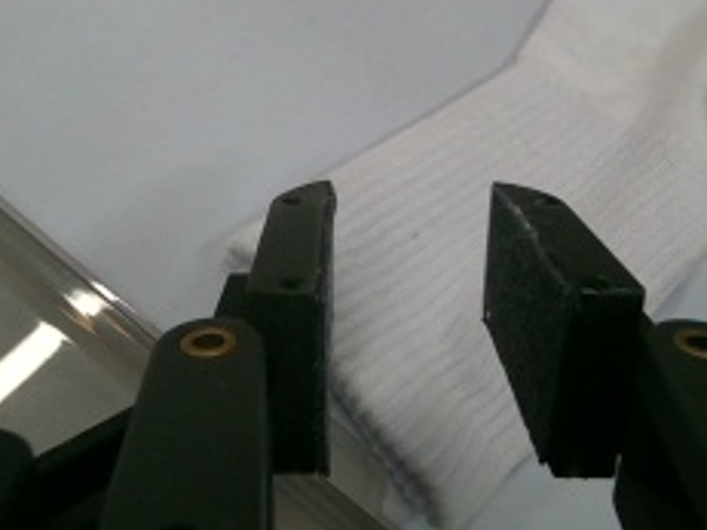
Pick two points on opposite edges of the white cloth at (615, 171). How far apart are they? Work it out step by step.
Actual span ≈ 6.7 cm
Edge pixels: (505, 70), (703, 252)
Apparent span = √((703 − 505)² + (252 − 70)²) = 269 px
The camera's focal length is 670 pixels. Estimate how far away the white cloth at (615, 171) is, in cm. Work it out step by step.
Distance from the camera = focal length × actual span ÷ apparent span = 670 × 6.7 ÷ 269 = 16.7 cm
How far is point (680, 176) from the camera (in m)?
0.159
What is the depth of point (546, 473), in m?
0.134
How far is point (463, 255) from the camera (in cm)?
15.0
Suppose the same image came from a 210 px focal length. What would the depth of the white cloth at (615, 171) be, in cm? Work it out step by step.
Distance from the camera = focal length × actual span ÷ apparent span = 210 × 6.7 ÷ 269 = 5.2 cm
